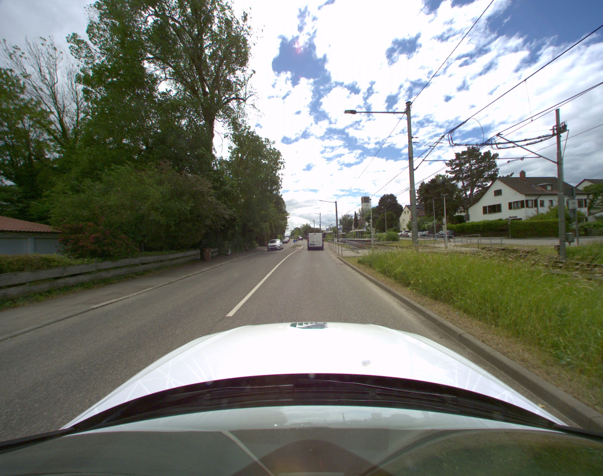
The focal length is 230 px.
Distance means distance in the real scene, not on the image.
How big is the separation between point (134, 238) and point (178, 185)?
12.2ft

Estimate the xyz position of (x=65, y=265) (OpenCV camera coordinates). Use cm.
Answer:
(-746, 90, 701)

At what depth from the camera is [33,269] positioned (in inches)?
243

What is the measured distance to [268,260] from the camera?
1511cm

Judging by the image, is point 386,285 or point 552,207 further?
point 552,207

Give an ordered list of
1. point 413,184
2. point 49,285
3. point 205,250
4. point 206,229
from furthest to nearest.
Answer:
point 206,229, point 205,250, point 413,184, point 49,285

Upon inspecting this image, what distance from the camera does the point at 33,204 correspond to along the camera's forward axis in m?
20.4

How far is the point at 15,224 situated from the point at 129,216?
12.4 meters

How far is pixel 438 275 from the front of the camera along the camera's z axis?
5119 mm

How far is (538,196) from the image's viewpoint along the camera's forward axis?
34.9m

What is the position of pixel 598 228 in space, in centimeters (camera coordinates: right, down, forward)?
(4108, -112, 3164)

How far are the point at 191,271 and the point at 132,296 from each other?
461cm

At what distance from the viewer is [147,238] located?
40.1 feet

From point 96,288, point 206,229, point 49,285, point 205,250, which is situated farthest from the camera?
point 206,229

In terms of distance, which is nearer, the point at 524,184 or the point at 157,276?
the point at 157,276

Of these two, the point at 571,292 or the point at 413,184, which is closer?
the point at 571,292

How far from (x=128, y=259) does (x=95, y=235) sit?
1696mm

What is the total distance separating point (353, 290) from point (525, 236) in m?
35.3

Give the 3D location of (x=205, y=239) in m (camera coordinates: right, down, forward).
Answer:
(-7.79, 0.24, 17.59)

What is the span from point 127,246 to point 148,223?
1507 mm

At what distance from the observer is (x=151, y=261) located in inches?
439

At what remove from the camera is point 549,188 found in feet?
120

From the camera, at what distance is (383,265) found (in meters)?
8.40
